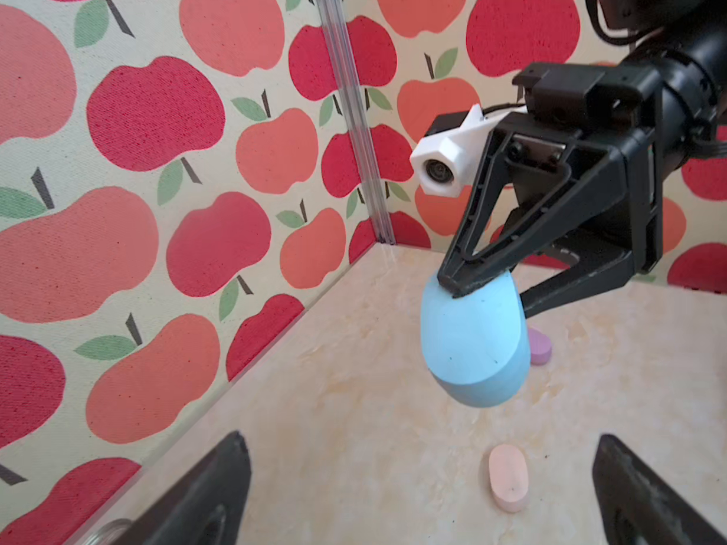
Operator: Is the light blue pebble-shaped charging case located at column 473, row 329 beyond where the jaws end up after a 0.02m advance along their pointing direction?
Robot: Yes.
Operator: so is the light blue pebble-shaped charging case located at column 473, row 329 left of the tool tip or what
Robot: No.
